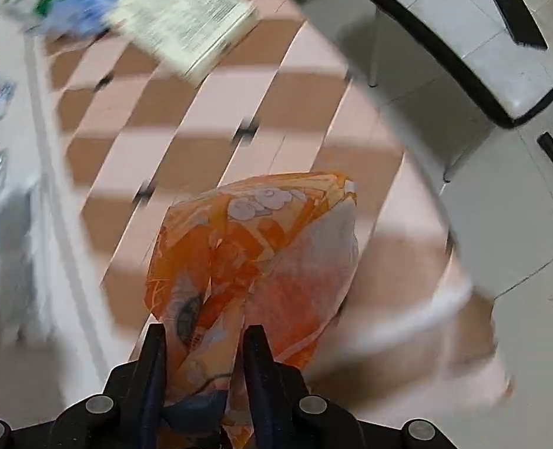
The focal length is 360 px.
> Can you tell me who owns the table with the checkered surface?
No, I can't tell who owns the table from this photo.
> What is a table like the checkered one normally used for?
Eating at or putting things on.
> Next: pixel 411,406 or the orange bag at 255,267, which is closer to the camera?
orange bag at 255,267
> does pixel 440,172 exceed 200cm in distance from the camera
No.
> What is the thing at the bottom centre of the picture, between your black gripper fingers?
It is a crinkled, partly see-through orange plastic bag or wrapper.
